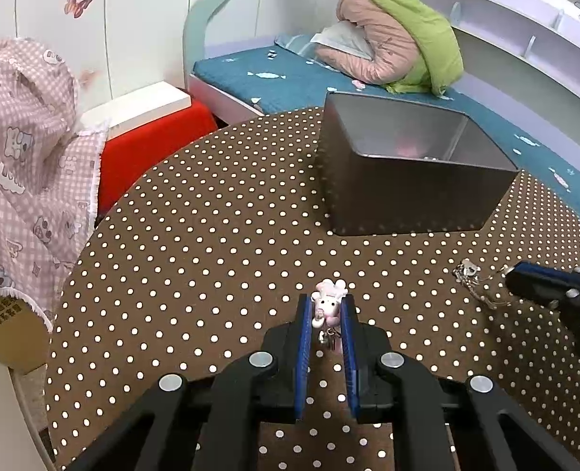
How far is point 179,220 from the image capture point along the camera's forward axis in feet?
0.659

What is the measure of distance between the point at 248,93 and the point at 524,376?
1.111 metres

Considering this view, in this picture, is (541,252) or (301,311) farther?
(541,252)

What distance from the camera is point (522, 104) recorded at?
1.083 meters

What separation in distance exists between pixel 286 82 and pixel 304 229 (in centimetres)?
107.2

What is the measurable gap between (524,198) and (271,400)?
0.350 meters

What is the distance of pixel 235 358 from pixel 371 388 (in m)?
0.092

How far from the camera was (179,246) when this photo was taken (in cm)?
18.6

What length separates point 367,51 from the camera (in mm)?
1109

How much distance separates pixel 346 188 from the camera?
0.572 ft

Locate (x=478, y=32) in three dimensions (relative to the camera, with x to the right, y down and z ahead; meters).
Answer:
(0.964, -1.096, 1.025)

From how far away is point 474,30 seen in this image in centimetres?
103.6

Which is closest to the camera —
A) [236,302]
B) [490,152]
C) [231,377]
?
[231,377]

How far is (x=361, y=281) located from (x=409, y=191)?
66 mm

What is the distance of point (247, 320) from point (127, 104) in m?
1.214

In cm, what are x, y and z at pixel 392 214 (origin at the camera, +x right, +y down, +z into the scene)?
(6.9, -1.5, 19.0)

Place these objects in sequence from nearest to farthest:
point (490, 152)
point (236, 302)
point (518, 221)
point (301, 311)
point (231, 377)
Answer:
point (231, 377) → point (301, 311) → point (236, 302) → point (490, 152) → point (518, 221)

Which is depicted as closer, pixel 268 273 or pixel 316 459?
pixel 316 459

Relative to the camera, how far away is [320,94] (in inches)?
40.63

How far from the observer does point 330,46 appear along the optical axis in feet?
3.894

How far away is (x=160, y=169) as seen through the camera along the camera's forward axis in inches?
9.27

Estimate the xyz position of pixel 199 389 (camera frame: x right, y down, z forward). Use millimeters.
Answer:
(-26, 43, 71)

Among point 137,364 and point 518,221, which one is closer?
point 137,364
